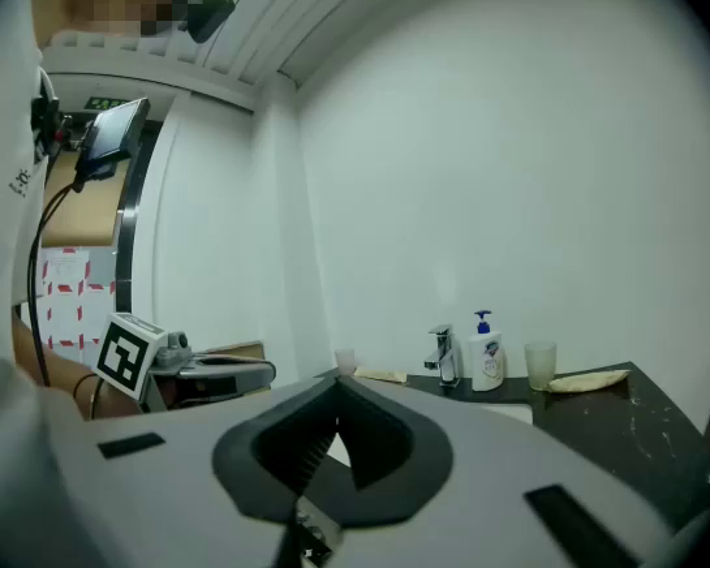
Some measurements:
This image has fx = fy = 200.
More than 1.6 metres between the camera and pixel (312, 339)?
No.
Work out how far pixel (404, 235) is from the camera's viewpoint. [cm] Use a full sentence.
In camera coordinates, pixel (404, 235) has a depth of 69.1 centimetres.
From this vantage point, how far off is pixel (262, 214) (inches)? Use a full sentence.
Seen from the camera, pixel (262, 214) lies at a depth of 36.9 inches.
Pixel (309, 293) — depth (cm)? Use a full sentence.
The camera is separated from pixel (309, 293) by 88.9 centimetres.
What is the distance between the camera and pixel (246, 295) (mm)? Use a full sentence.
From the viewpoint of this photo, pixel (246, 295) is 987 millimetres away.
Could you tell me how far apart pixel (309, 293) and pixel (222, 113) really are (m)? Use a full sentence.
The actual distance between pixel (309, 293) and pixel (222, 113) is close to 1.499 metres.
